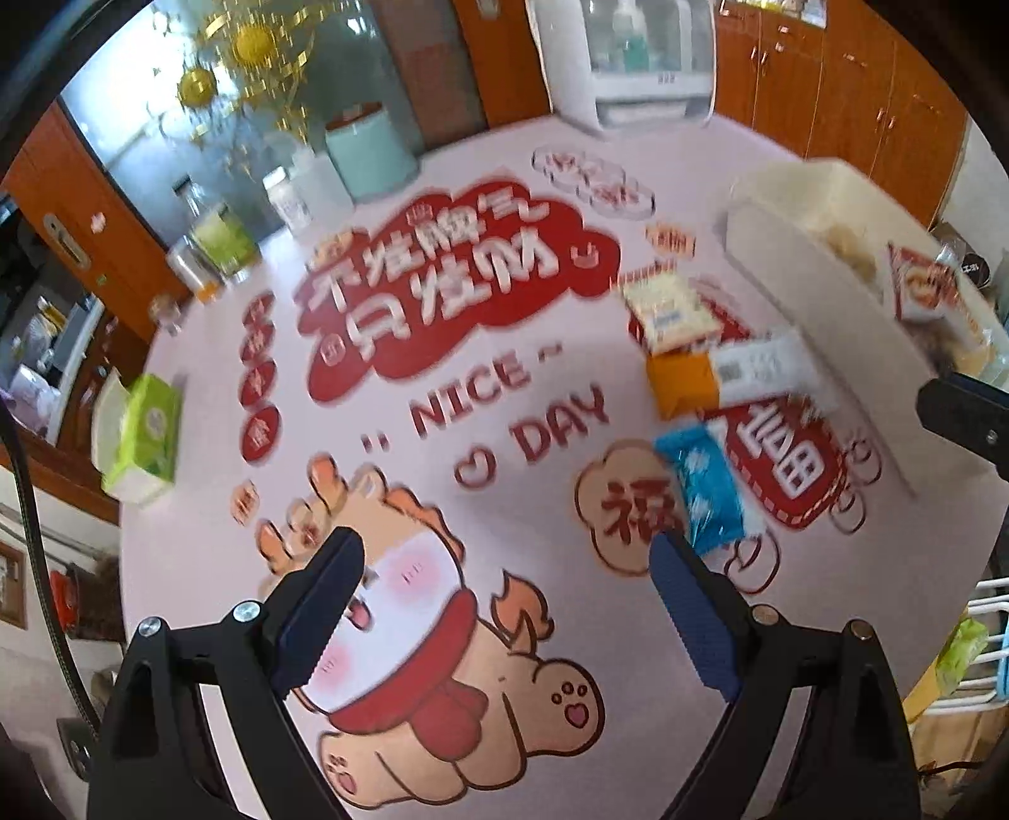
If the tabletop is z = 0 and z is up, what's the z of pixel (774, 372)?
Its height is 3.0 centimeters.
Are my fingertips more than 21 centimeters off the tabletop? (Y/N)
N
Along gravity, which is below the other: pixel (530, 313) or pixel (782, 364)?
Pixel (530, 313) is lower.
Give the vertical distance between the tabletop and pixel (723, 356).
Its height is 2.6 centimeters.
